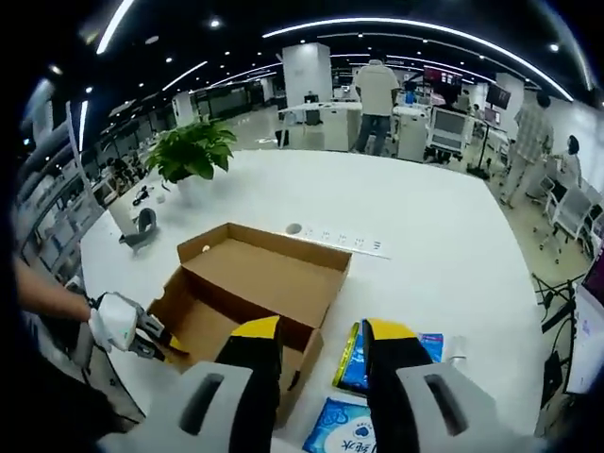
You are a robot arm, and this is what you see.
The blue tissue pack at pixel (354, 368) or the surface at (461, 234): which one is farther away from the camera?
It's the surface at (461, 234).

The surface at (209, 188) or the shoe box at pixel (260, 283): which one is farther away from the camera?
It's the surface at (209, 188).

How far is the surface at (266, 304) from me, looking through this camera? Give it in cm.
The depth is 26.0 centimetres.

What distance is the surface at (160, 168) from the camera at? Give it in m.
Maybe 0.562 metres.

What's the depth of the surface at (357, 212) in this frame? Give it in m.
Looks like 0.549 metres.

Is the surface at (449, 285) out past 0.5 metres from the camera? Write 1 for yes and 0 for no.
0

